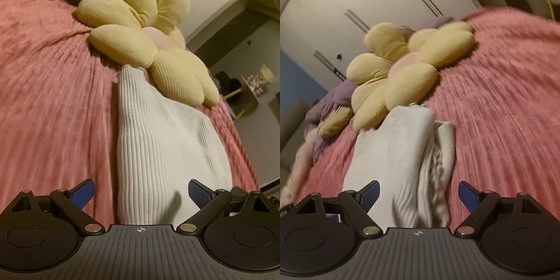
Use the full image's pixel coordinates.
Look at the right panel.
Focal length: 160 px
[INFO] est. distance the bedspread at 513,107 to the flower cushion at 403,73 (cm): 28.0
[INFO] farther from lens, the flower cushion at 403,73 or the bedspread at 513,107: flower cushion
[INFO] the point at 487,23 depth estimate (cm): 40.6
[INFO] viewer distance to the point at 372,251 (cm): 4.3
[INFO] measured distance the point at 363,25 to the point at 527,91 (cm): 212.6
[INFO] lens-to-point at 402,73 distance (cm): 37.5
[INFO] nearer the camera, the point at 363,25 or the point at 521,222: point at 521,222
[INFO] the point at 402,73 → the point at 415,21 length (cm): 168.8
